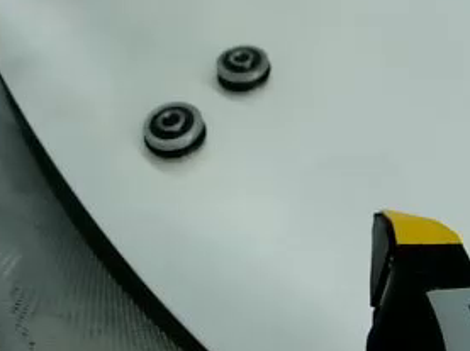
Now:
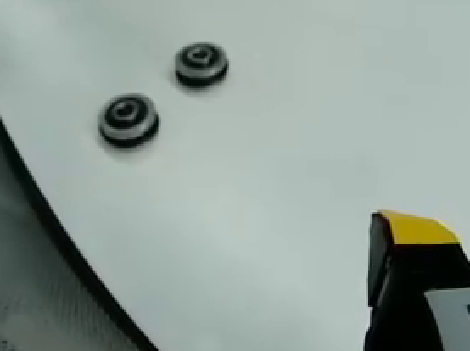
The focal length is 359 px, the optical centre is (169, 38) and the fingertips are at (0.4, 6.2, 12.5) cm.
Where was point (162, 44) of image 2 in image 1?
[198, 50]
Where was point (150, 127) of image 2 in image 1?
[197, 136]
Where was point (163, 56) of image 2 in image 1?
[203, 62]
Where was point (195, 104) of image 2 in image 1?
[239, 109]
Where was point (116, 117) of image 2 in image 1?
[161, 128]
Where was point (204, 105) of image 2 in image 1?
[248, 110]
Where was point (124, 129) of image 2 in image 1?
[171, 140]
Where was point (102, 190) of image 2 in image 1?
[150, 202]
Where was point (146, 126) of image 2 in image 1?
[193, 135]
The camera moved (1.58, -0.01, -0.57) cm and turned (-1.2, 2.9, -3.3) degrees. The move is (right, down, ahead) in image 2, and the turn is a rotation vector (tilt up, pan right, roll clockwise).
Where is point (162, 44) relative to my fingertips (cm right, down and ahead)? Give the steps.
Same point in image 1: (198, 50)
Lens distortion: small
Without the rotation = (198, 50) rotated by (1.2, -2.9, 3.3) degrees = (179, 44)
Parallax in x = 179 - 162 = 17 px
Pixels from centre = 179 - 169 = 10 px
Depth = (focal length · move right - pixels from centre · move ahead) / parallax = (359 · 1.58 - 10 · (-0.57)) / 17 = (567.22 - (-5.7)) / 17 = 572.92 / 17 = 33.7 cm
Right of the camera = (x - centre x) · depth / focal length = (162 - 169) · 33.7 / 359 = -0.7 cm
Down from the camera = (y - centre y) · depth / focal length = (44 - 38) · 33.7 / 359 = 0.6 cm
From the fingertips = (right, down, depth) - fingertips = (-0.7, 0.6, 33.7) - (0.4, 6.2, 12.5) = (-1.1, -5.6, 21.2) cm
Between the fingers? no
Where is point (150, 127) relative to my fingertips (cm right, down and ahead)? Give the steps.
Same point in image 1: (197, 136)
Lens distortion: too large to triangulate
Estimated depth ≈ 23.9 cm
Right of the camera = (x - centre x) · depth / focal length = (150 - 169) · 23.9 / 359 = -1.3 cm
Down from the camera = (y - centre y) · depth / focal length = (127 - 38) · 23.9 / 359 = 5.9 cm
From the fingertips = (right, down, depth) - fingertips = (-1.3, 5.9, 23.9) - (0.4, 6.2, 12.5) = (-1.7, -0.3, 11.4) cm
Between the fingers? no
